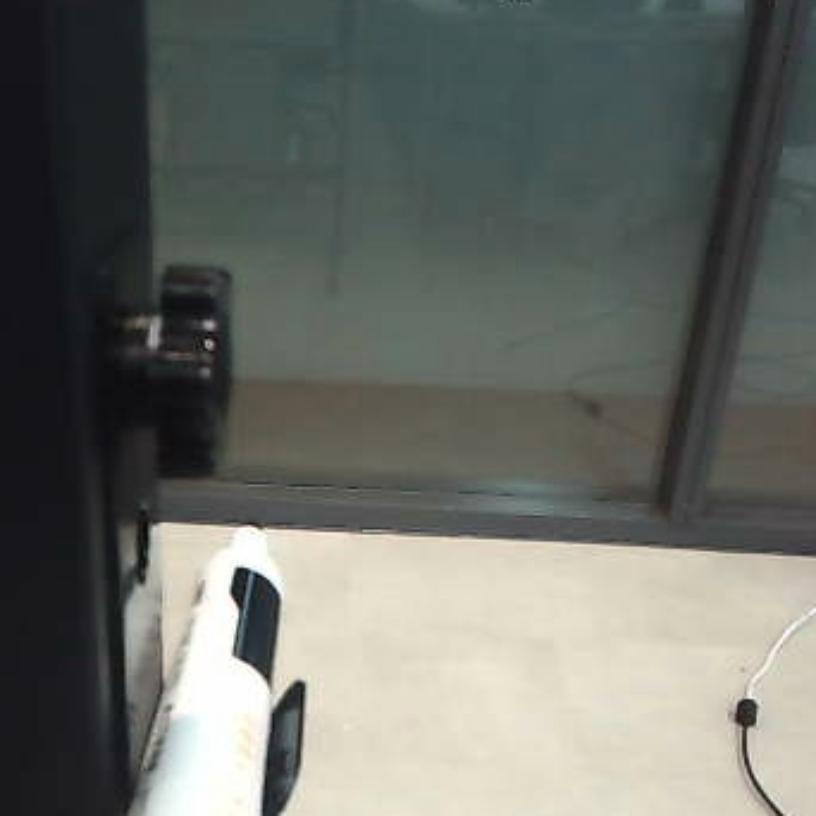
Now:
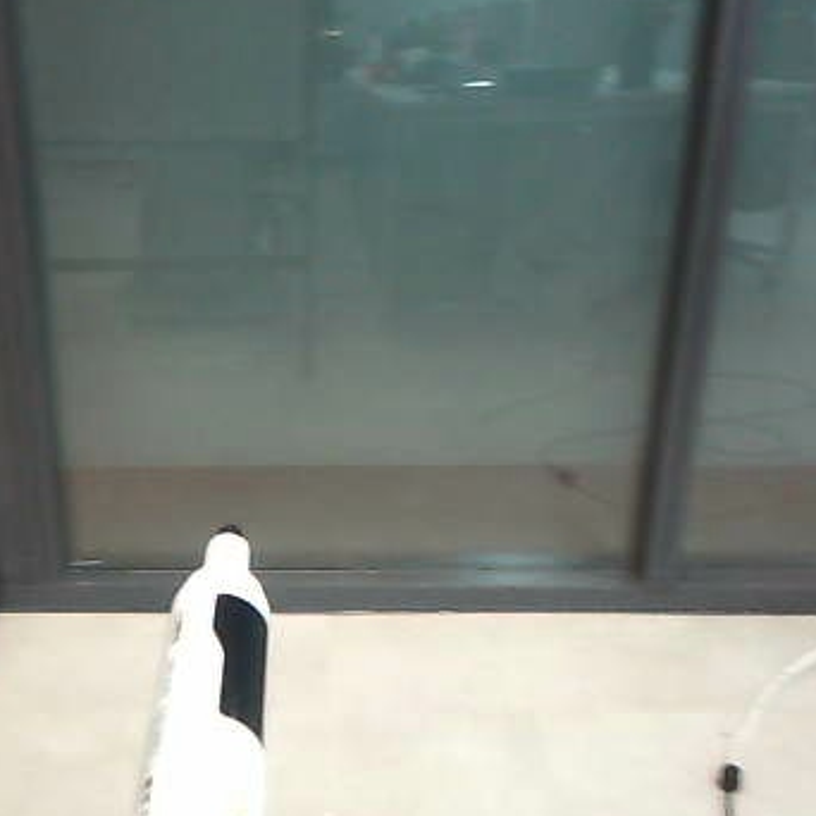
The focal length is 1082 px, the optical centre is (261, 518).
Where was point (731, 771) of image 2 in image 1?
[748, 707]
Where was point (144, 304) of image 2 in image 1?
[176, 218]
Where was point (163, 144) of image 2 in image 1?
[202, 52]
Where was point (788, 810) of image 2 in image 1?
[801, 746]
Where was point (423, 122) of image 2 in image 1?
[470, 38]
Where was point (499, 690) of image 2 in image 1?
[518, 620]
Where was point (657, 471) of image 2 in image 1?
[687, 407]
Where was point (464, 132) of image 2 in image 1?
[511, 49]
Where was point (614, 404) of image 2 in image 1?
[648, 338]
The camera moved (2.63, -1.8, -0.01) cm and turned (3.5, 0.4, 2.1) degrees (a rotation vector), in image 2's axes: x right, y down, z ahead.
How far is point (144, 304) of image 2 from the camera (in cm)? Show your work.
Match in image 1: (176, 218)
Lens distortion: small
Corrected for the turn = (176, 218) rotated by (-3.5, -0.4, -2.1) degrees = (160, 291)
Parallax in x = 160 − 144 = 16 px
Pixels from centre = 160 − 261 = -101 px
Depth = (focal length × move right − pixels from centre × move ahead) ÷ parallax = (1082 × 2.63 − (-101) × (-0.01)) ÷ 16 = (2845.66 − 1.01) ÷ 16 = 2844.65 ÷ 16 = 177.8 cm
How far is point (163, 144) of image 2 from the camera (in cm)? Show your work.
Match in image 1: (202, 52)
Lens distortion: small
Corrected for the turn = (202, 52) rotated by (-3.5, -0.4, -2.1) degrees = (180, 131)
Parallax in x = 180 − 163 = 17 px
Pixels from centre = 180 − 261 = -81 px
Depth = (focal length × move right − pixels from centre × move ahead) ÷ parallax = (1082 × 2.63 − (-81) × (-0.01)) ÷ 17 = (2845.66 − 0.81) ÷ 17 = 2844.85 ÷ 17 = 167.3 cm
